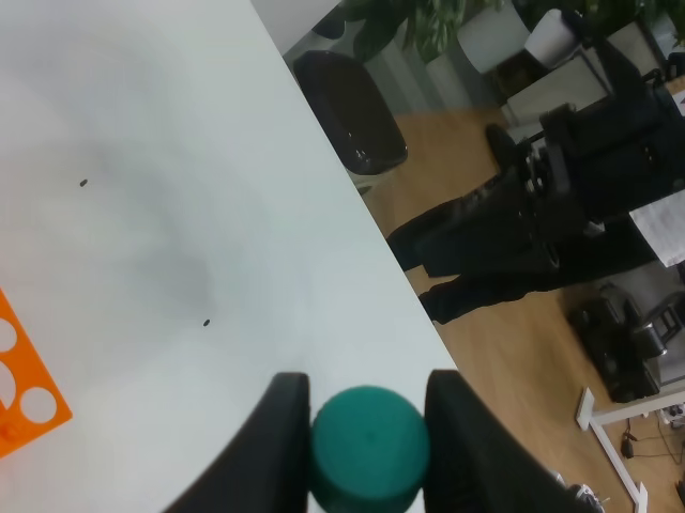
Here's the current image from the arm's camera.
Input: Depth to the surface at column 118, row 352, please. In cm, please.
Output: About 40.5 centimeters
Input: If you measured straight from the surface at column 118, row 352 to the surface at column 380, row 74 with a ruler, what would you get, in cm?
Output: About 234.5 centimeters
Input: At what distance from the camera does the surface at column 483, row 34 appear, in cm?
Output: About 343.5 centimeters
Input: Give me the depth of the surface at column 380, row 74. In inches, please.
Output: About 102.4 inches
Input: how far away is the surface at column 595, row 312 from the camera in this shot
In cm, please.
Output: About 331.4 centimeters
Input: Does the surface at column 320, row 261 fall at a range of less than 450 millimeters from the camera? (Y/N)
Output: N
